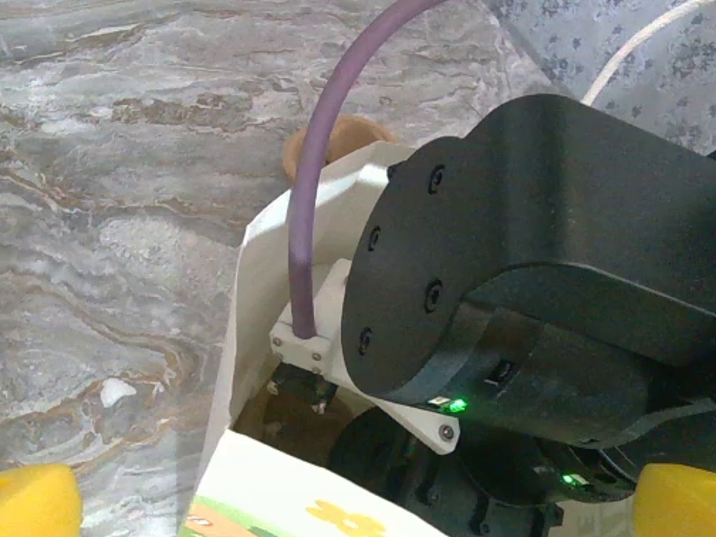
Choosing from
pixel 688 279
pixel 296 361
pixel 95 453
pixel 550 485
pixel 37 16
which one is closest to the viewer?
pixel 688 279

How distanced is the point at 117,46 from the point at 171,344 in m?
0.283

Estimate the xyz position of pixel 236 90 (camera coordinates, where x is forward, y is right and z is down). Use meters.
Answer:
(0.514, -0.112, -0.164)

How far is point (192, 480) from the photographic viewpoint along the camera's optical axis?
1.162ft

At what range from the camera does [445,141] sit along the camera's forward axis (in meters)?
0.118

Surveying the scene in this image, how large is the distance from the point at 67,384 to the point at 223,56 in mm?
331

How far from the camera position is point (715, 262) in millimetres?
103

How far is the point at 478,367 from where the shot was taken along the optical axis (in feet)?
0.337

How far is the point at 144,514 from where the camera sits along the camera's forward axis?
0.336 metres

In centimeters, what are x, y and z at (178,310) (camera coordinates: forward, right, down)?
(40.3, -13.1, 3.1)

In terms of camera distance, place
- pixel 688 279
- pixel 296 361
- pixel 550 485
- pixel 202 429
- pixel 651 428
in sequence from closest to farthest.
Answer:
1. pixel 688 279
2. pixel 651 428
3. pixel 550 485
4. pixel 296 361
5. pixel 202 429

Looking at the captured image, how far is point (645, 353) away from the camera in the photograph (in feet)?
0.357

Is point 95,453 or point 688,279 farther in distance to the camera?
point 95,453

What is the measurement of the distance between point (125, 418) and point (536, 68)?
1.958 feet

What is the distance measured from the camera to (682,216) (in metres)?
0.104

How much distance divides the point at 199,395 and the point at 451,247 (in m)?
0.318

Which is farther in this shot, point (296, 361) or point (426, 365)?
point (296, 361)

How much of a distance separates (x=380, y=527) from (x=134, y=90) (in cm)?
43.8

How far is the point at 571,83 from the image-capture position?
2.433ft

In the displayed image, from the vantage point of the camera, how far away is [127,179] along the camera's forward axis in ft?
1.433

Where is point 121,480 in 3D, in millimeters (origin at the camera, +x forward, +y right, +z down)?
(341, -148, 133)

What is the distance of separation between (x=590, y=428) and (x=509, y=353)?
35 mm

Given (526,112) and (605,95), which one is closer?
(526,112)
